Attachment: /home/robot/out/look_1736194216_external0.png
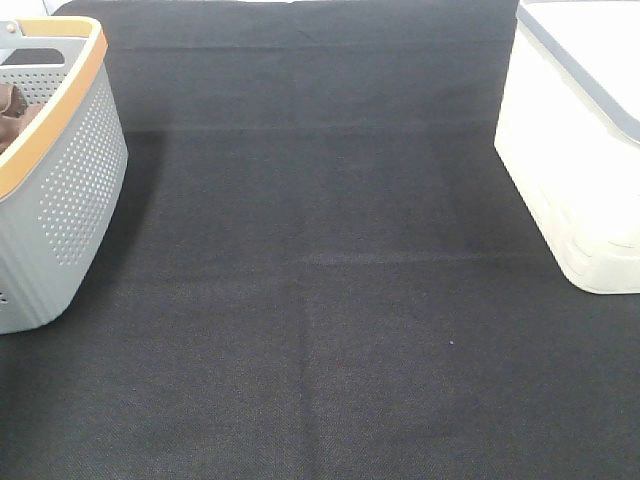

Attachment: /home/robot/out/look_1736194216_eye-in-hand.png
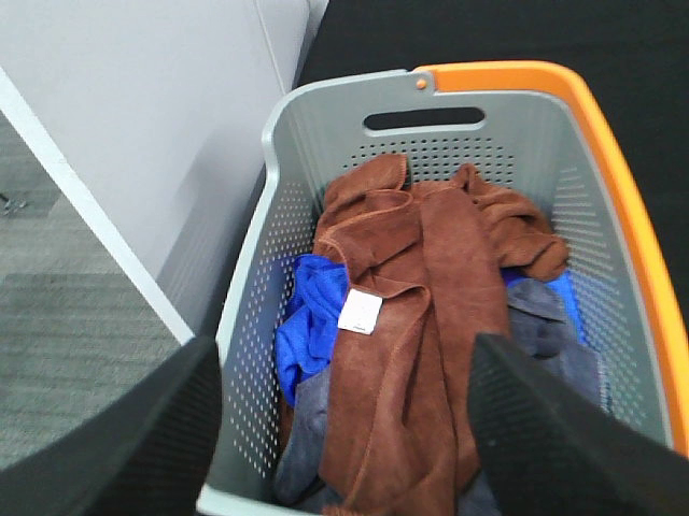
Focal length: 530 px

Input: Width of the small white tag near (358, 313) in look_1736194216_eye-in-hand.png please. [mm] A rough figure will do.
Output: approx. 27 millimeters
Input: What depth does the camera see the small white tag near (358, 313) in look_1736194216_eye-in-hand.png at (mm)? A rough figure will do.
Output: approx. 405 millimeters
